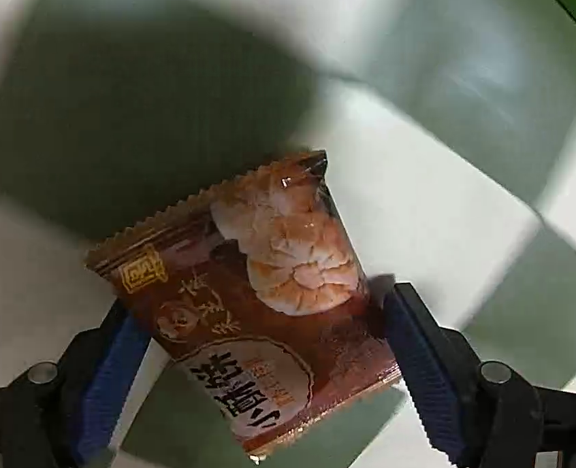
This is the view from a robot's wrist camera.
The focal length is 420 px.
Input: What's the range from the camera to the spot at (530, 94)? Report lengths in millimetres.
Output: Somewhere near 110mm.
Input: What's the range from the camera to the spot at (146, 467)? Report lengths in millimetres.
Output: Somewhere near 129mm.
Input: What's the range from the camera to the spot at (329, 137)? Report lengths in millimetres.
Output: Somewhere near 103mm.
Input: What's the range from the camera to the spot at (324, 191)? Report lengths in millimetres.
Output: Somewhere near 97mm.
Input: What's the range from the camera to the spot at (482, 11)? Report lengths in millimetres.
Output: Somewhere near 100mm.
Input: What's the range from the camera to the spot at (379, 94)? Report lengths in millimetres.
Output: Somewhere near 102mm.
